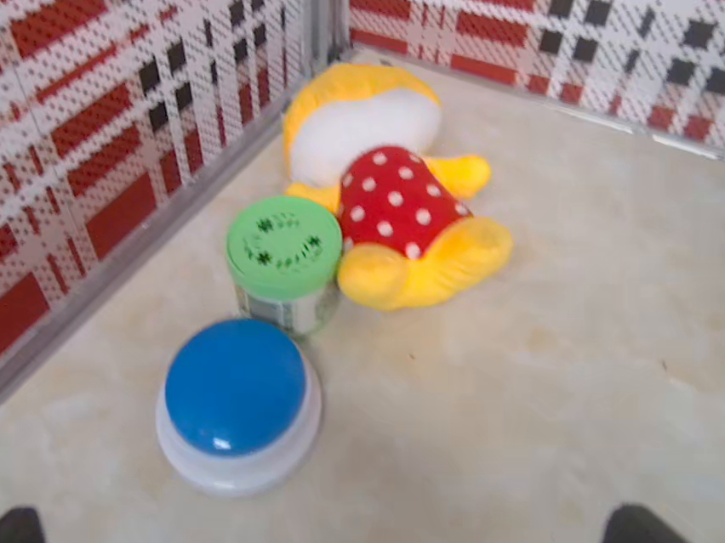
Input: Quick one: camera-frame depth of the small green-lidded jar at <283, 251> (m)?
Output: 0.327
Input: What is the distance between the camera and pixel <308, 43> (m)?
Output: 0.587
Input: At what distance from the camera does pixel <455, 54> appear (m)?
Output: 0.569
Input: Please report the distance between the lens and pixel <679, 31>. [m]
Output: 0.480
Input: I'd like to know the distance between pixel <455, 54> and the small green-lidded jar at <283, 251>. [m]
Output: 0.339
